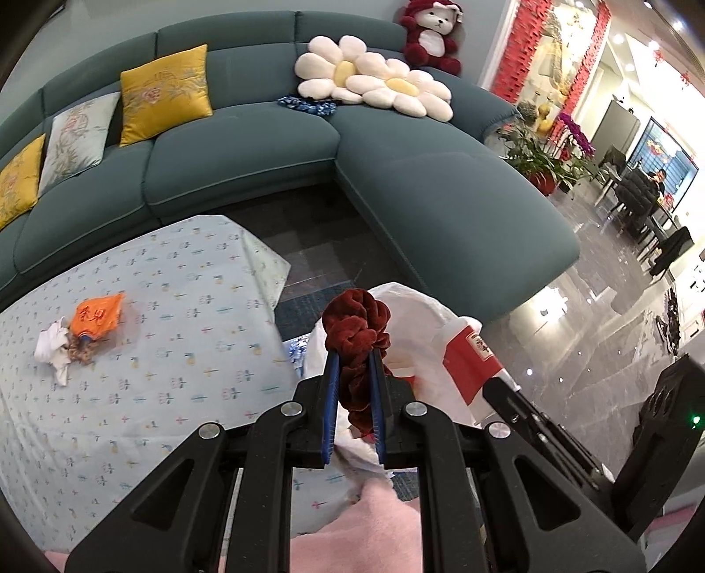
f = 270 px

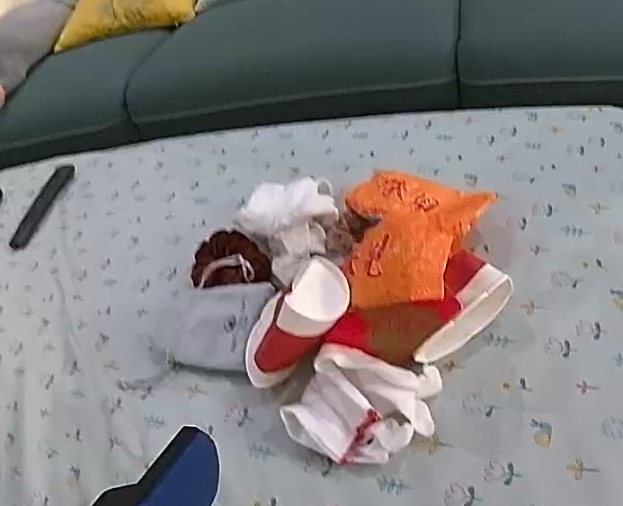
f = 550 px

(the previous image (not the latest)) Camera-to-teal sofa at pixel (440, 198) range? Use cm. 67.0 centimetres
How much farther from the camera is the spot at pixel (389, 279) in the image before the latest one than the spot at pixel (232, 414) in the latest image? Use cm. 60.4 centimetres
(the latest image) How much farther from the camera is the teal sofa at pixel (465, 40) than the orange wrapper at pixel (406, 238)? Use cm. 57.5 centimetres
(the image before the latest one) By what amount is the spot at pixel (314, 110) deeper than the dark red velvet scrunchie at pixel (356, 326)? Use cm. 78.9 centimetres
